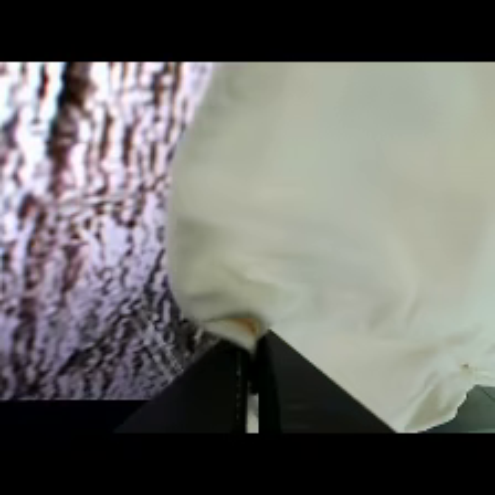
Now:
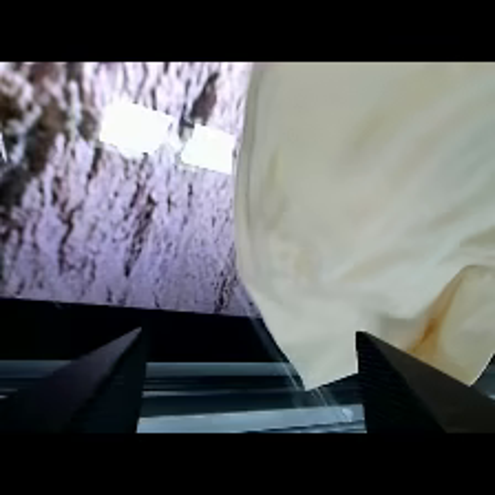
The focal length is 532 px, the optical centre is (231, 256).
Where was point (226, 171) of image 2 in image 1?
moved
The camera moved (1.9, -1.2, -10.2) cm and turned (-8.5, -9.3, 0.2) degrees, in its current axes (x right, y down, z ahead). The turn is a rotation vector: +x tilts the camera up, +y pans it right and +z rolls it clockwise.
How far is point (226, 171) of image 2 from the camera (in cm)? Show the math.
Match in image 1: it moved, so can't triangulate
Estimated depth ≈ 22.6 cm
